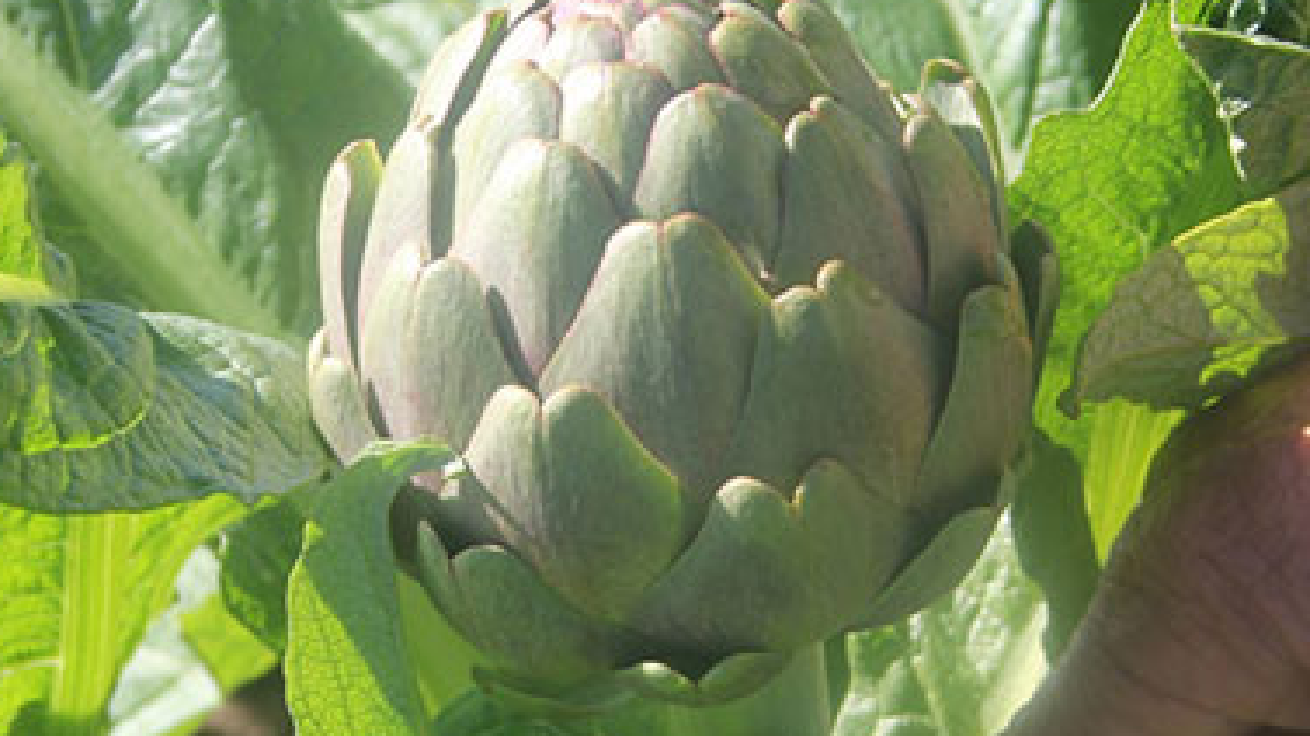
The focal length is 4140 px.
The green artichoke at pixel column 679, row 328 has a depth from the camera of 60.3 centimeters.
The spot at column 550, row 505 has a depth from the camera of 61.0 centimeters.
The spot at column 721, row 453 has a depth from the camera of 61.0 centimeters.
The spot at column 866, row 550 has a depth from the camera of 62.3 centimeters.
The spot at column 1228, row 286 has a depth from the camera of 67.8 centimeters.
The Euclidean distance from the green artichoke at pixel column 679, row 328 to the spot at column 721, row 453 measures 2.0 centimeters.
